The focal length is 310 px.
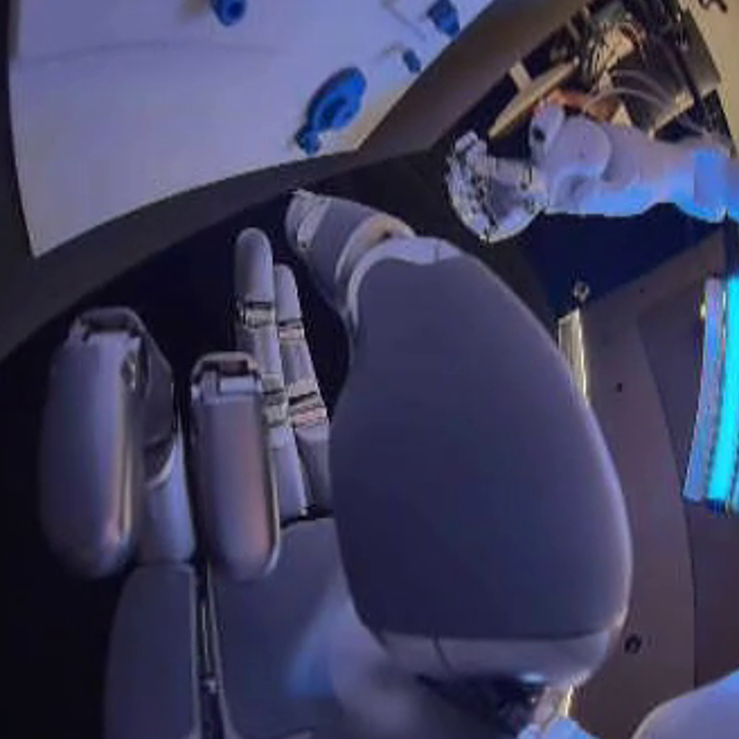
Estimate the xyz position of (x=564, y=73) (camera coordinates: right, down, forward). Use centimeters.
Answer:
(94.2, -109.6, 98.3)

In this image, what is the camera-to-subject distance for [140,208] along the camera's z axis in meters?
0.163

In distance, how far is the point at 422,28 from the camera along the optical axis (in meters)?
0.200

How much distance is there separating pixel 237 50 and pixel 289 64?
48 mm

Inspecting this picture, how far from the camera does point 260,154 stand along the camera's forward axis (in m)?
0.228

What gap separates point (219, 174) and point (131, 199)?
79mm

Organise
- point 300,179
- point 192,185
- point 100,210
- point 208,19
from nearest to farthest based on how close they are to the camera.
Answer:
point 208,19 → point 100,210 → point 192,185 → point 300,179

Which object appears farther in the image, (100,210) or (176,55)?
(100,210)

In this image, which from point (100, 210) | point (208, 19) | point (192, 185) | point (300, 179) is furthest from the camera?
point (300, 179)

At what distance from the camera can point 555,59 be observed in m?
0.984

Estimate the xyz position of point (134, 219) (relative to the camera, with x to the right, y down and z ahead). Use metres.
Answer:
(-0.169, -0.083, 0.167)

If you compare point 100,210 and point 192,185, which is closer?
point 100,210

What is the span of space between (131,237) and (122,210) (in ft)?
0.121

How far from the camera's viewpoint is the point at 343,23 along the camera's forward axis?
150 millimetres

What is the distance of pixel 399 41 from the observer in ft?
0.673

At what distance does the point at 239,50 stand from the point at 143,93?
5.6 cm

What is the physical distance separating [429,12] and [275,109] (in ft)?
0.484

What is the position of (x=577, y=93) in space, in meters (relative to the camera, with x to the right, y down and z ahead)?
(1.084, -1.097, 1.072)

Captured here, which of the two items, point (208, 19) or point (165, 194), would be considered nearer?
point (208, 19)

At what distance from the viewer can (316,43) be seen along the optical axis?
154 mm

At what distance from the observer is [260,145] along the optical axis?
0.704 ft

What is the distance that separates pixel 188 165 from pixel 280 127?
8.3 centimetres

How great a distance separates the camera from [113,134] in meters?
0.099
